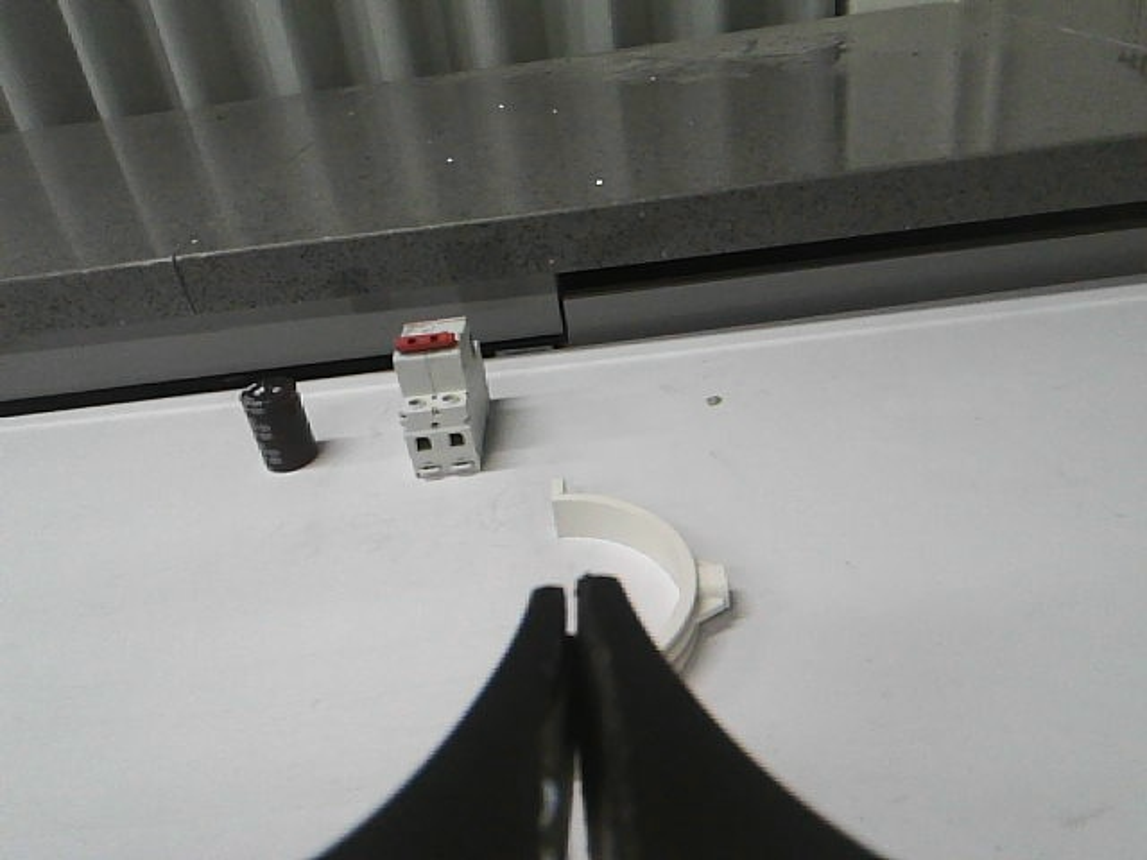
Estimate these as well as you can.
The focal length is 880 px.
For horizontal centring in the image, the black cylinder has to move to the right.
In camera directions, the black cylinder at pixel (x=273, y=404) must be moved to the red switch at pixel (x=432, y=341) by 0.09 m right, 0.03 m up and 0.02 m back.
